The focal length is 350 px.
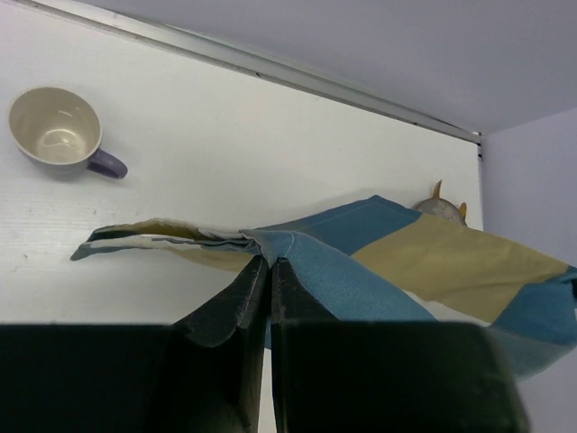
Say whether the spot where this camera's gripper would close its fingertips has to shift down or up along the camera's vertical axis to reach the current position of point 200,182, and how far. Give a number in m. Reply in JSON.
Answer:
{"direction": "up", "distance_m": 0.076}

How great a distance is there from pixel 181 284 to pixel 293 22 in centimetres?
41.4

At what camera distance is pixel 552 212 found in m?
0.777

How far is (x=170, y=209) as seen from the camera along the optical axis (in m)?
0.502

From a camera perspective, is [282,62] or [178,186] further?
[282,62]

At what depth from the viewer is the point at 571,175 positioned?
75.0 centimetres

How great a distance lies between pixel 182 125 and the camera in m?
0.524

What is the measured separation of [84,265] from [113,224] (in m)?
0.063

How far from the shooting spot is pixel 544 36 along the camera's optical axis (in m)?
0.525

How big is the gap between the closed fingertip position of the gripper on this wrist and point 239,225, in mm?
407

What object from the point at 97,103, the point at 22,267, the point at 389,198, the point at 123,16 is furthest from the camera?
the point at 389,198

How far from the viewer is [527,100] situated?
72.8 cm

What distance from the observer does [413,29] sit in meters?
0.518

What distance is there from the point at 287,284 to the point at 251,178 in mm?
477

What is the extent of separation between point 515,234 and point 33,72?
987 millimetres

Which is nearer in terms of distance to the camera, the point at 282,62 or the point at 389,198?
the point at 282,62

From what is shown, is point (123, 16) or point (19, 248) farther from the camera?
point (123, 16)

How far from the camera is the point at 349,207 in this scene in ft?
2.138

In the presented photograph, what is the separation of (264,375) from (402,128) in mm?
569

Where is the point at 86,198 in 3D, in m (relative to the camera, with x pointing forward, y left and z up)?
(0.452, 0.257, 0.030)

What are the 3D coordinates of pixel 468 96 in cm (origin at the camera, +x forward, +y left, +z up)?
(71.9, -37.8, 25.9)

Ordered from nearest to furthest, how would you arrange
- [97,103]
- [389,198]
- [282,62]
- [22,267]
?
[22,267] < [97,103] < [282,62] < [389,198]

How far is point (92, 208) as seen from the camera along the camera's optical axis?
0.454 meters

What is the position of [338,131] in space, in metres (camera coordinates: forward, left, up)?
(0.671, -0.102, 0.173)

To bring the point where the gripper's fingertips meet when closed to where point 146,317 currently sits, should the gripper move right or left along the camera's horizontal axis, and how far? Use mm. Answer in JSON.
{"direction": "left", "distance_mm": 180}

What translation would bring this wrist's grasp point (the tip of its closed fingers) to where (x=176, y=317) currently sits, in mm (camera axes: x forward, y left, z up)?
(339, 145, -115)

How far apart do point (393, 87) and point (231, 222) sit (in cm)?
42.8
